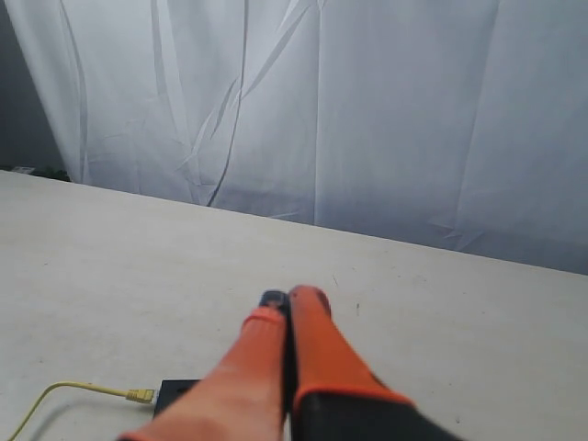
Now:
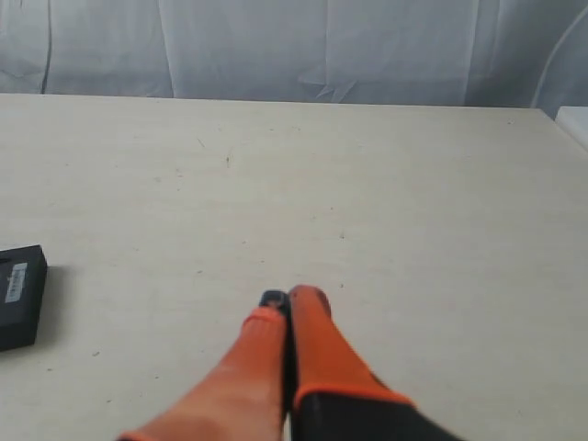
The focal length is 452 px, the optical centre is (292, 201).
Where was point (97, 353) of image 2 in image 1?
out of view
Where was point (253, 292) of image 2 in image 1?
out of view
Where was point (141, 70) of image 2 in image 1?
[292, 193]
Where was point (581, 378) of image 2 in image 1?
out of view
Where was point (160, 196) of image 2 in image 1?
hidden
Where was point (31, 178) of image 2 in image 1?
[204, 297]
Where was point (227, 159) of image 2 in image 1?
[357, 303]
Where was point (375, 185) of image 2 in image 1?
[493, 362]
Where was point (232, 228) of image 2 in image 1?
hidden
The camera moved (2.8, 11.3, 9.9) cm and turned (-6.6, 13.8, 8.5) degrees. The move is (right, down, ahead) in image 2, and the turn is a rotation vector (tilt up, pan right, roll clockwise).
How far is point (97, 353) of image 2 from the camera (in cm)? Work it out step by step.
Same point in image 1: out of view, so can't triangulate
Estimated depth ≈ 31.4 cm
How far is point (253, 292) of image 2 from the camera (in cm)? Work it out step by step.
Same point in image 1: out of view, so can't triangulate
Estimated depth ≈ 36.1 cm
